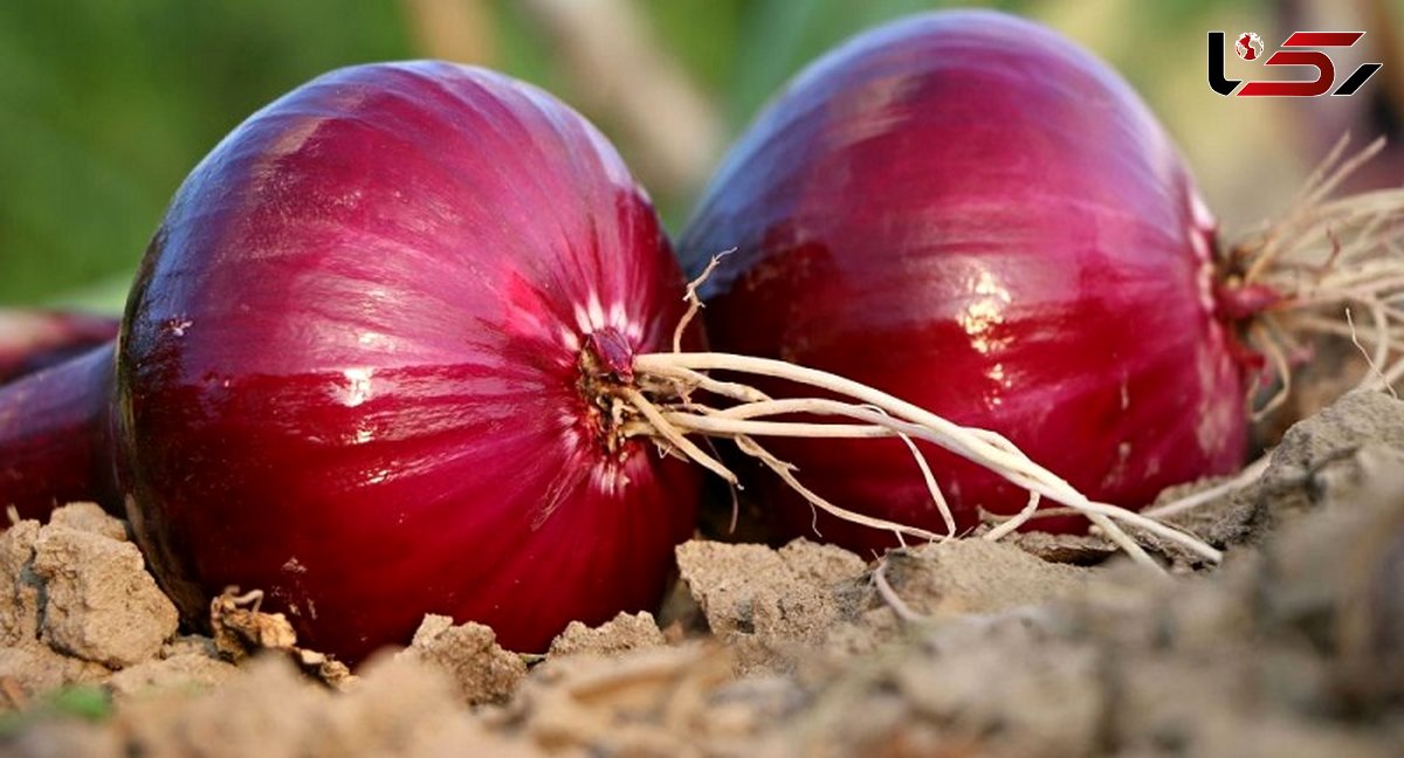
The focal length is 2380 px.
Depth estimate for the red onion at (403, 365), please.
0.302m
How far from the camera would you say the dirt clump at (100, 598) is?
0.314m
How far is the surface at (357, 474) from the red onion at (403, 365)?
0.015m
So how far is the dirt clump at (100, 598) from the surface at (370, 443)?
0.045m
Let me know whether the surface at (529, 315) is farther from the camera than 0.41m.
nope
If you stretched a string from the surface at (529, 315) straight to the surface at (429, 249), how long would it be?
0.016m
